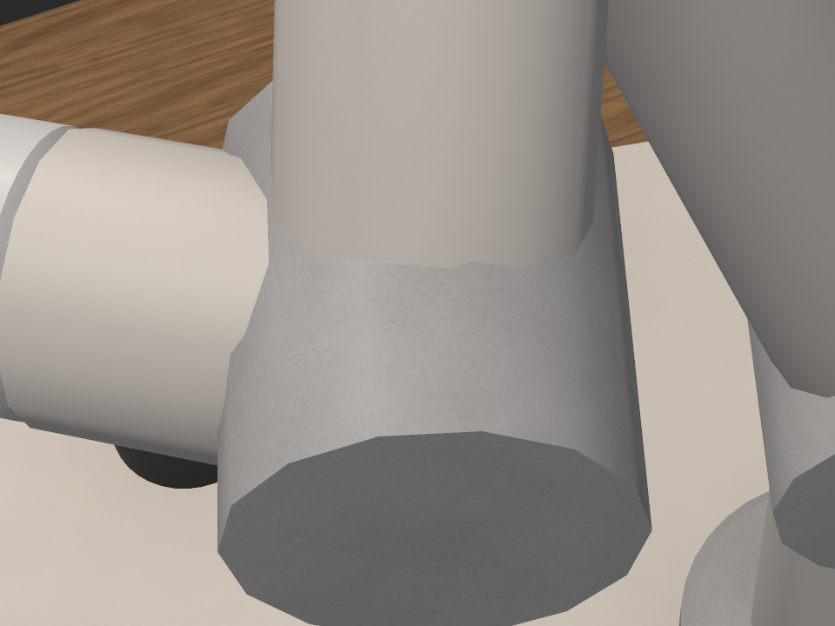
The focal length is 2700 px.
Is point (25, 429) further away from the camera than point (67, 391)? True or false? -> True
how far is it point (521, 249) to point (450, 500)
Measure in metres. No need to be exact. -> 0.04
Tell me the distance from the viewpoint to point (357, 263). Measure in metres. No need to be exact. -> 0.45
